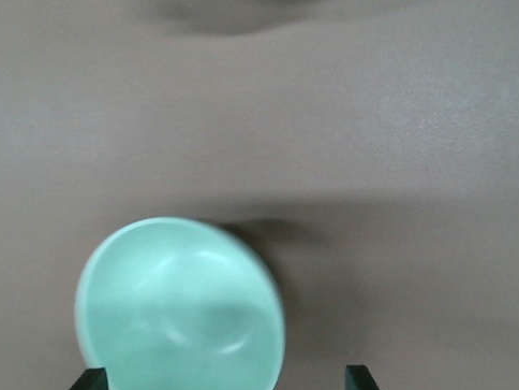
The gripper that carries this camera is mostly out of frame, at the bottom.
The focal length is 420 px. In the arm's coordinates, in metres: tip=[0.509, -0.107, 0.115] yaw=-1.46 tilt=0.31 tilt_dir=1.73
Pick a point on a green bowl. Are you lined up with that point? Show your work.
Green bowl: at (182, 323)
Where the gripper would land: (277, 309)
Error right in the image ≈ -0.078 m
Error up in the image ≈ -0.028 m
Image right, in the arm's axes = (cos(yaw), sin(yaw)) = (cos(-1.46), sin(-1.46)) = (0.111, -0.994)
Image up, in the arm's axes = (-sin(yaw), cos(yaw)) = (0.994, 0.111)
Move = error right * image right + error up * image up = -0.078 * (0.111, -0.994) + (-0.028) * (0.994, 0.111) = (-0.036, 0.074) m
Goal = tip + move = (0.509, -0.107) + (-0.036, 0.074) = (0.473, -0.033) m
Distance to move = sqrt((-0.036)^2 + 0.074^2) = 0.082 m
Lined up (within 0.02 m)? 0.082 >= 0.02, so no
